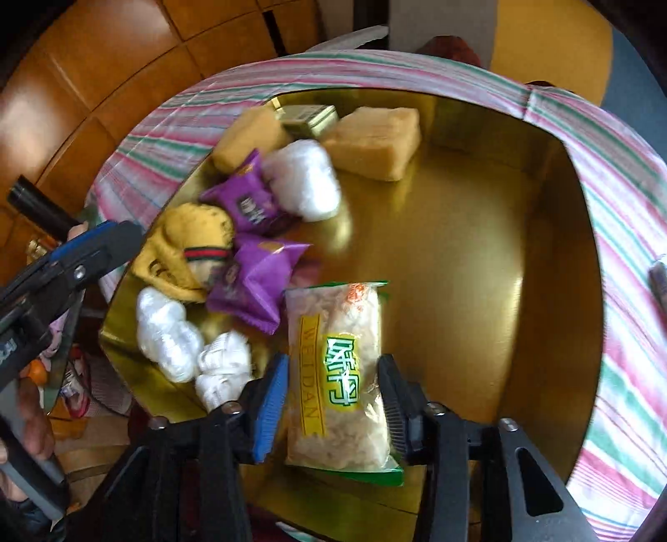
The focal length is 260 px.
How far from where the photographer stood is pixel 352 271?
163 mm

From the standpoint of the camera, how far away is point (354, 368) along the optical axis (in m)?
0.10

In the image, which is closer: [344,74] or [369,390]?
[369,390]

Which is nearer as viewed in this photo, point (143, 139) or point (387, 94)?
point (387, 94)

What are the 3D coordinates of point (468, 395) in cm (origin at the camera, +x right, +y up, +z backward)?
(7.7, -5.8, -12.1)

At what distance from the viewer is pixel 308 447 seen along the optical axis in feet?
0.32

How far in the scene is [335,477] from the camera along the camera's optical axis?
0.12 meters

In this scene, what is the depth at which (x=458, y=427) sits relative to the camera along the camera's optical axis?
0.208 ft

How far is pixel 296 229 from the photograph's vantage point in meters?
0.18

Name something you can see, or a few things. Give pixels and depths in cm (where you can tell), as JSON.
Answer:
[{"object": "clear yellow-labelled snack packet", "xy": [338, 367]}, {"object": "gold tray", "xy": [480, 250], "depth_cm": 15.1}, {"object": "yellow knitted sock", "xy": [188, 234], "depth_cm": 13.7}]

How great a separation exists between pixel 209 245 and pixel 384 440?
14.2 centimetres

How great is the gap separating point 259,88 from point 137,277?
401 mm

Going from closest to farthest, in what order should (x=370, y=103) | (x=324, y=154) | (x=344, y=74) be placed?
1. (x=324, y=154)
2. (x=370, y=103)
3. (x=344, y=74)

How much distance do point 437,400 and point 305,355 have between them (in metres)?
0.08

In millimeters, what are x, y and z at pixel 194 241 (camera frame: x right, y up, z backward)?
(-84, 31, -139)

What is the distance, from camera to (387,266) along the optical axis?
160 mm

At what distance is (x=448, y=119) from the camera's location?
0.538 ft

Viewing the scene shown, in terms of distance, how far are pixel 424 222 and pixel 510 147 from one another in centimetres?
11.5
